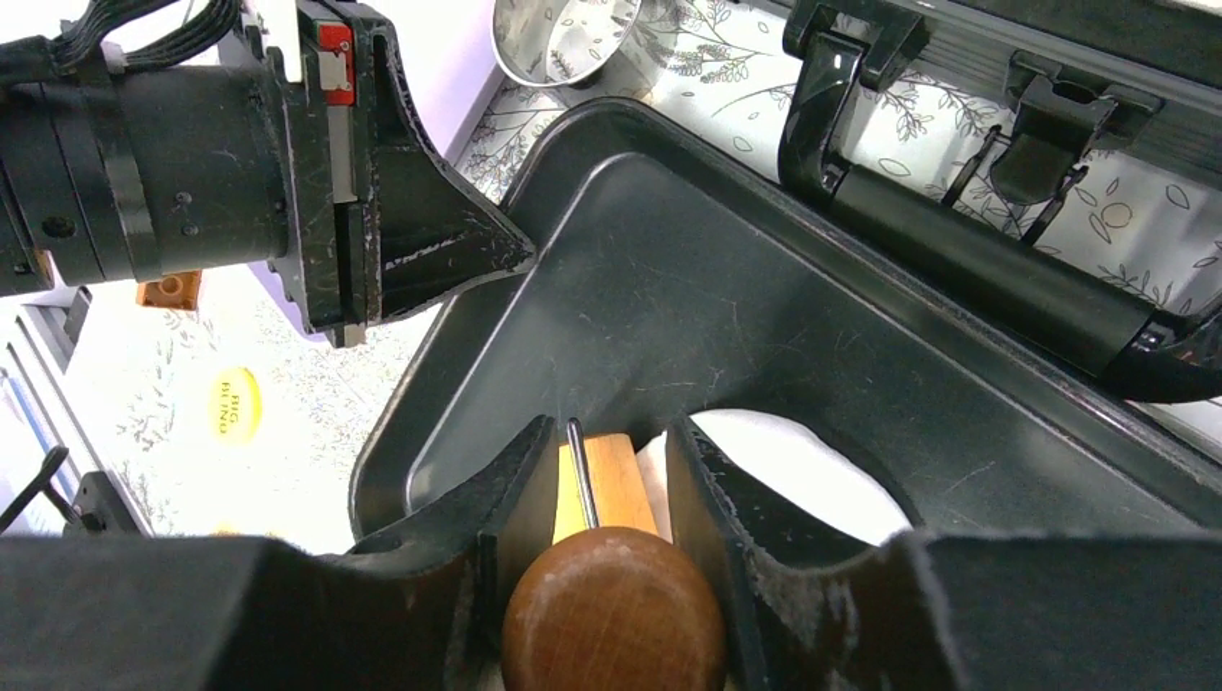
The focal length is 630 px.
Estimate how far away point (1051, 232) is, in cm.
18.7
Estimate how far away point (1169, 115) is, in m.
0.142
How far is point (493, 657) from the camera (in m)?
0.073
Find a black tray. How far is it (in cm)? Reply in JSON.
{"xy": [702, 301], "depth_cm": 23.9}
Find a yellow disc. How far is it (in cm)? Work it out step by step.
Pixel: (235, 403)
Edges: (234, 367), (234, 444)
Size in pixels = 444 − 367 = 77 px
Real size ≈ 4.8 cm
Depth = focal length × real size / size in pixels = 630 × 4.8 / 77 = 39.3 cm
